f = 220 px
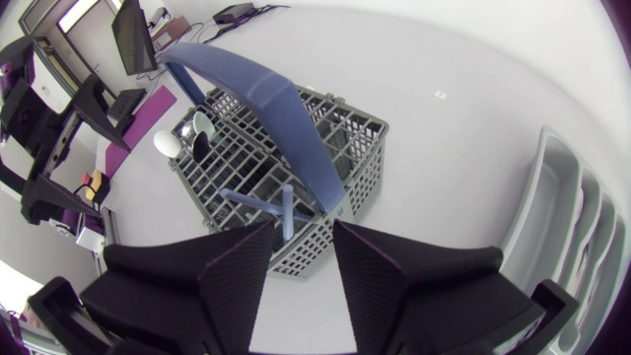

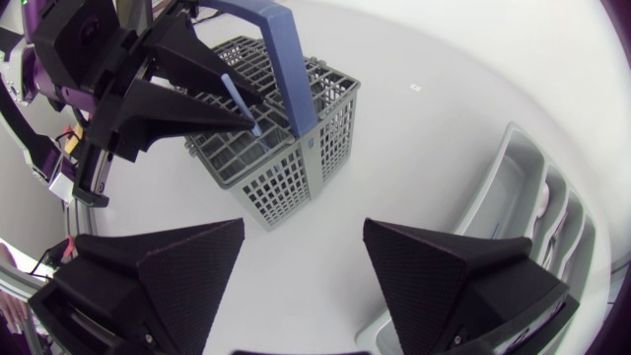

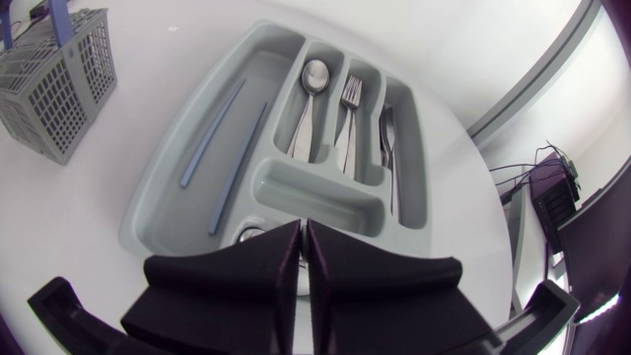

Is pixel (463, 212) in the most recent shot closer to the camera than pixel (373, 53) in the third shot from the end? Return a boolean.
true
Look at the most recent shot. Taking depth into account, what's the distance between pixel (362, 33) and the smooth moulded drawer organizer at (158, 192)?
approximately 634 millimetres
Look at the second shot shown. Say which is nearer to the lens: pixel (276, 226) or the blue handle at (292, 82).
the blue handle at (292, 82)
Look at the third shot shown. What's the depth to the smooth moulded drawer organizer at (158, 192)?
approximately 163 millimetres
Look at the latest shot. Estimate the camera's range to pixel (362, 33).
approximately 552 millimetres
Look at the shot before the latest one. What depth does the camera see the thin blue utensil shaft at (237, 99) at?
approximately 122 millimetres
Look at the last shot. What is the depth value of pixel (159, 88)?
approximately 239 millimetres
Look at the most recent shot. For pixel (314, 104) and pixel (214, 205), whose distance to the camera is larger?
pixel (314, 104)
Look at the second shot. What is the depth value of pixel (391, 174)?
approximately 270 millimetres
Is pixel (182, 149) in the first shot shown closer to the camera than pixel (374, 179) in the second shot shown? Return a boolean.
true
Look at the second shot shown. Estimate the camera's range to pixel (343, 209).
approximately 253 millimetres
